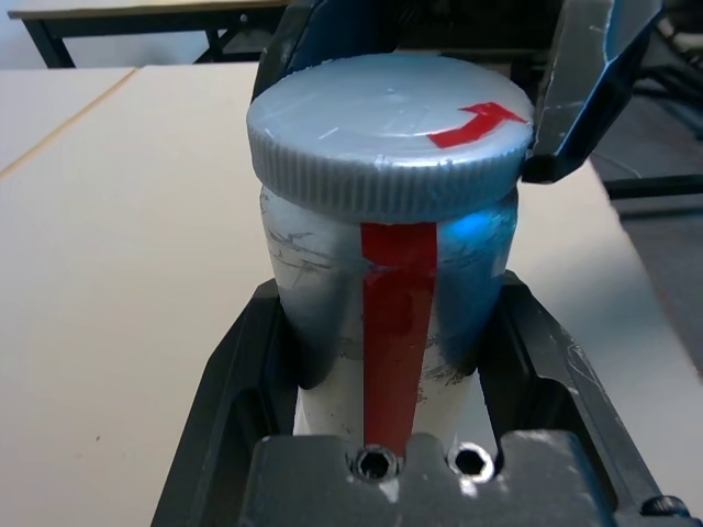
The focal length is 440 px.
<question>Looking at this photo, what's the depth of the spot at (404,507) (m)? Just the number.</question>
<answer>0.055</answer>
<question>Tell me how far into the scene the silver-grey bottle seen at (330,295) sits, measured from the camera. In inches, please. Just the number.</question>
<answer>3.2</answer>
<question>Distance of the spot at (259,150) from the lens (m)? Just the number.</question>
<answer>0.074</answer>
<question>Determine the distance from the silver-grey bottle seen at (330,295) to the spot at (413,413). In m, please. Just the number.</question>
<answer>0.040</answer>
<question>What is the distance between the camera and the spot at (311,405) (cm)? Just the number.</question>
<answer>11.1</answer>
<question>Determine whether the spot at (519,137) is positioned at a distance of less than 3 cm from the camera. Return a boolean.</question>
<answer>False</answer>
